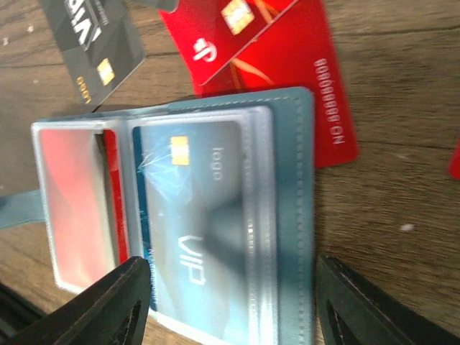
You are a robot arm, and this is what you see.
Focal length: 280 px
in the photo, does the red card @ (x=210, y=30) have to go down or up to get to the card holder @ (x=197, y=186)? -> down
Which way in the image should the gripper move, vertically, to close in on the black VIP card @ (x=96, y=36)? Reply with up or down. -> up
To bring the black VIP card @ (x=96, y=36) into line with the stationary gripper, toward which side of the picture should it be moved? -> right
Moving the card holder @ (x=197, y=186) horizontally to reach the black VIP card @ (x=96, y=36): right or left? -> left
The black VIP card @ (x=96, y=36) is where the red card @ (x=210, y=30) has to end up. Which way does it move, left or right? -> left
